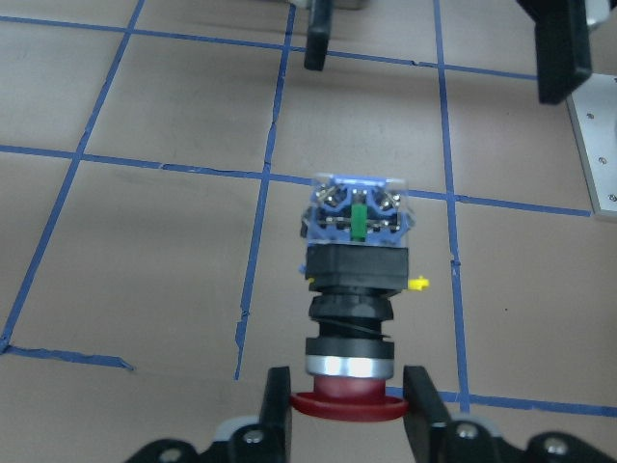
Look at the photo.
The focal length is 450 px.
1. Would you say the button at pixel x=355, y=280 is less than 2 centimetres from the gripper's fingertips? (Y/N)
N
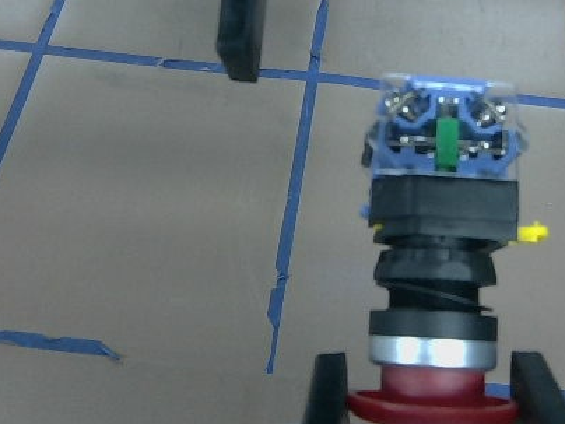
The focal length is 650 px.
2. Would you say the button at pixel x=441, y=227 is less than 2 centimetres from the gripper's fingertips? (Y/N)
N
